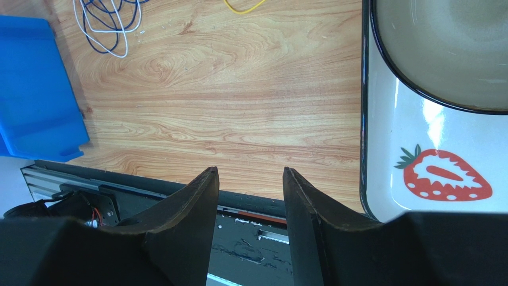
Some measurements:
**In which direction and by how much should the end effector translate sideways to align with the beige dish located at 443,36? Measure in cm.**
right: 13.0 centimeters

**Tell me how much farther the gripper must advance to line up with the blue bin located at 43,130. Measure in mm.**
about 185 millimeters

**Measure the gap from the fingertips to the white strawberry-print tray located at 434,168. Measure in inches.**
about 6.5 inches

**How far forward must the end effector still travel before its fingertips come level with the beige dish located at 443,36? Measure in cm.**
about 8.2 centimeters

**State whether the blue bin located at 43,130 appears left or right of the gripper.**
left

